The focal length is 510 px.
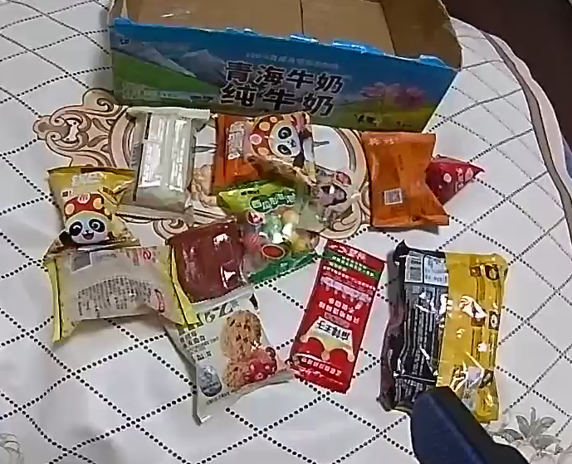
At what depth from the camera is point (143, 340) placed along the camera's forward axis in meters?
0.33

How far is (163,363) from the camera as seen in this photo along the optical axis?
0.32 metres

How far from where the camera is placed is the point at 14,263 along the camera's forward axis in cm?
33.6

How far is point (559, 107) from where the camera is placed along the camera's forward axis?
1609 millimetres

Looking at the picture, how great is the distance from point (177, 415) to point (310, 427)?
0.09m

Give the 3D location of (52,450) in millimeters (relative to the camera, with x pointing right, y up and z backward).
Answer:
(-152, -149, -294)

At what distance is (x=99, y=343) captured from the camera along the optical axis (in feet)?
1.05

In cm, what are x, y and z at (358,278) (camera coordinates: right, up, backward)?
(5.3, -3.4, -36.9)

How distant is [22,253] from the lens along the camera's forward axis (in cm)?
34.0

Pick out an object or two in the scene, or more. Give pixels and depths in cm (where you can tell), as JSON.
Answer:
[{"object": "red sachet", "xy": [335, 313]}, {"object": "panda packet", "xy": [84, 205]}, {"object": "open cardboard milk box", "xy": [285, 5]}, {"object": "orange packet", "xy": [401, 181]}, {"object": "black-and-yellow packet", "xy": [446, 334]}, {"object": "cookie packet", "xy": [234, 355], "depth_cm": 31.8}]

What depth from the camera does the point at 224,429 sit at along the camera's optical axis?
1.026ft

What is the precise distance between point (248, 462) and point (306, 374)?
71mm

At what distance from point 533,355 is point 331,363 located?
0.595 feet

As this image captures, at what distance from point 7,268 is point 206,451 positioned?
19.5 centimetres

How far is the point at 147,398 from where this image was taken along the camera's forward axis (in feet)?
1.02
